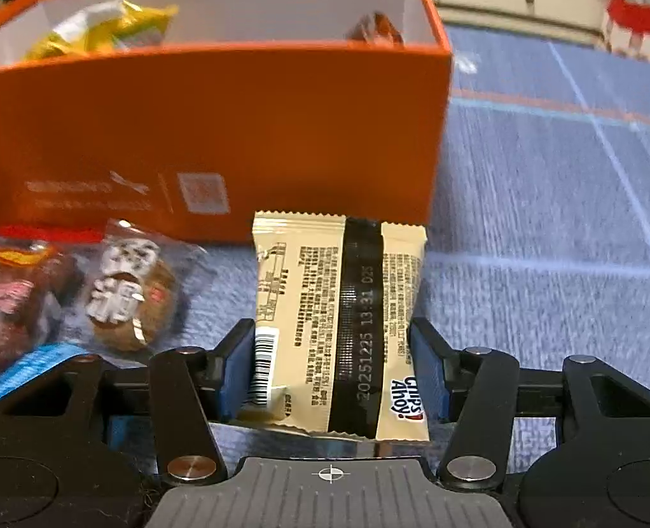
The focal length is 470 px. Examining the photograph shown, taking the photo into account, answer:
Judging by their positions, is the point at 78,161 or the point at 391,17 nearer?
the point at 78,161

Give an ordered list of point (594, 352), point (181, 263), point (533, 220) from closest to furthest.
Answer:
point (594, 352)
point (181, 263)
point (533, 220)

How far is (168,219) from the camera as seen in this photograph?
21.8cm

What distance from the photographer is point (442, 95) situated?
16.2 centimetres

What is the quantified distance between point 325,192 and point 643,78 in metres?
0.389

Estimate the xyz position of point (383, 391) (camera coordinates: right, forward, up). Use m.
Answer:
(0.016, 0.126, -0.035)

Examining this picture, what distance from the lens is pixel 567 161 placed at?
0.277m

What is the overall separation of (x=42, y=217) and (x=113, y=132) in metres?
0.082

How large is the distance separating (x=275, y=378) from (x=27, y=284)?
13.3 cm

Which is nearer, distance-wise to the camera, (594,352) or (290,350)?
(290,350)

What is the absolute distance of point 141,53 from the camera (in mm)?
154

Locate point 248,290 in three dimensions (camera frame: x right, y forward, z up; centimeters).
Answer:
(-3.5, 21.4, -1.2)

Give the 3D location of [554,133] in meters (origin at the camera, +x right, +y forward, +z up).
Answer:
(0.162, 0.298, 0.090)

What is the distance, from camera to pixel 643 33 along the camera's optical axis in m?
1.020

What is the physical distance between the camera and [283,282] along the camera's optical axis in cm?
14.6

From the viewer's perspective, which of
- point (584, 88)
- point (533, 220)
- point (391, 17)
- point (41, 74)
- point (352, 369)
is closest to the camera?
point (352, 369)

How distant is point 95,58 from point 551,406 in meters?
0.184

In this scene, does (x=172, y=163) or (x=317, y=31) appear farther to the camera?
(x=317, y=31)

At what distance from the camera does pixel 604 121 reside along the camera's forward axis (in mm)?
312

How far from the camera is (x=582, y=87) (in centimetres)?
34.6

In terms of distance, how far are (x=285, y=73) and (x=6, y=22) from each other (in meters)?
0.257

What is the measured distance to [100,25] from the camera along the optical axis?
21.3 centimetres

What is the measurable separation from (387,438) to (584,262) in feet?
0.527
